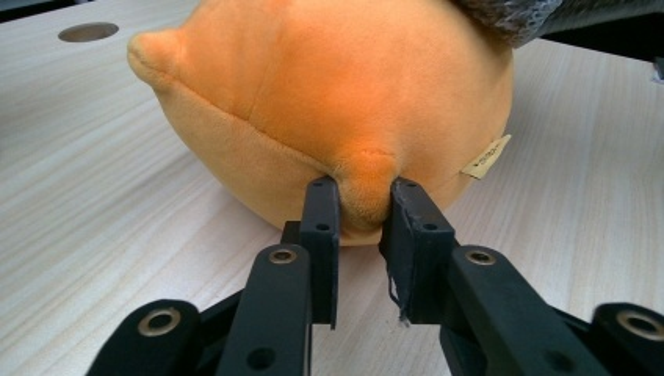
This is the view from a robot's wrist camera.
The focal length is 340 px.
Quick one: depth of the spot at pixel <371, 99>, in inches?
4 in

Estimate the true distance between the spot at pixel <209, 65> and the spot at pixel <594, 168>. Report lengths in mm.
210 mm

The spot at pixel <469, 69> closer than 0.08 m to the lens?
no

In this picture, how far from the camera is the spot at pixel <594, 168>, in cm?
19 cm

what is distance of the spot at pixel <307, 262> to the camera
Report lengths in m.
0.07 m

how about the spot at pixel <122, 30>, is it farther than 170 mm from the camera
yes

